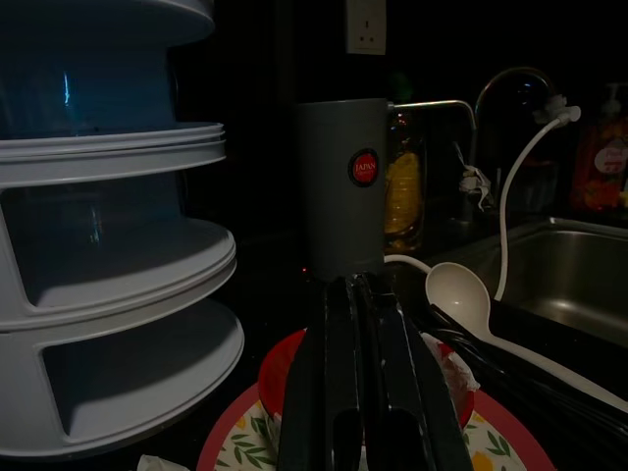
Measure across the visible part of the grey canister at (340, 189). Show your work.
Real size ≈ 10.2 cm
Endpoints: (304, 191), (383, 188)
Size in pixels = √((383 − 304)² + (191 − 188)²) = 79 px
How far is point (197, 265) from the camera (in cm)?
30.7
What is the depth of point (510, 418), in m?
0.275
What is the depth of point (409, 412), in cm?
6.3
